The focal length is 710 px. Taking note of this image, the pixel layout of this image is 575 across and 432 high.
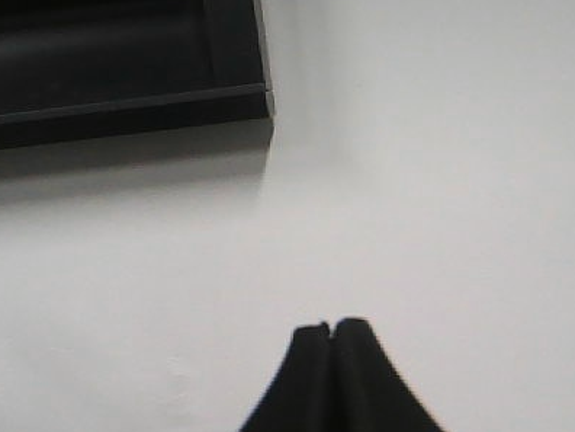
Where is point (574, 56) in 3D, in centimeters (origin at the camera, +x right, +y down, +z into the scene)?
(23.6, -13.1, 56.7)

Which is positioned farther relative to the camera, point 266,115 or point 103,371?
point 103,371

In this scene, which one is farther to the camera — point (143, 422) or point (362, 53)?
point (143, 422)

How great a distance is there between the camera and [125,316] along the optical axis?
62.1cm

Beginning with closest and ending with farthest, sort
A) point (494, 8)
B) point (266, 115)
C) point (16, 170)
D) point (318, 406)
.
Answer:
point (318, 406)
point (266, 115)
point (494, 8)
point (16, 170)

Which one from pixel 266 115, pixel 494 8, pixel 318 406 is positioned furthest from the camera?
pixel 494 8

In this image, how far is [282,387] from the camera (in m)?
0.091

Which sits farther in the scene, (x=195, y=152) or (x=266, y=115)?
(x=195, y=152)

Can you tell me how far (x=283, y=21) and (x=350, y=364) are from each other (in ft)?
1.674

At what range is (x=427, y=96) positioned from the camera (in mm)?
580

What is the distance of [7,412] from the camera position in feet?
2.100

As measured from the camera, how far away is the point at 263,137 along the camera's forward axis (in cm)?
59.3

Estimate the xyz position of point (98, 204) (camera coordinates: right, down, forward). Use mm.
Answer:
(-158, -10, 608)

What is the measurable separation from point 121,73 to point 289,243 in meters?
0.193

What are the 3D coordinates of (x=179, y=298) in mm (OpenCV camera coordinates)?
(-91, 70, 617)

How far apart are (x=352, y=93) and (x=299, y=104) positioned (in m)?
0.044

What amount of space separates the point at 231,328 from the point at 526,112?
308 mm

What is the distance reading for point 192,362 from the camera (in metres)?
0.625

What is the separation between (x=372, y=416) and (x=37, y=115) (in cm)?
49.5

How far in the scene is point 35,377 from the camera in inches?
24.96

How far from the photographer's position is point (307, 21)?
1.881ft

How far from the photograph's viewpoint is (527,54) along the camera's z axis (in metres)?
0.570

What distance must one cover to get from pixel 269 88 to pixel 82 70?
0.142 m
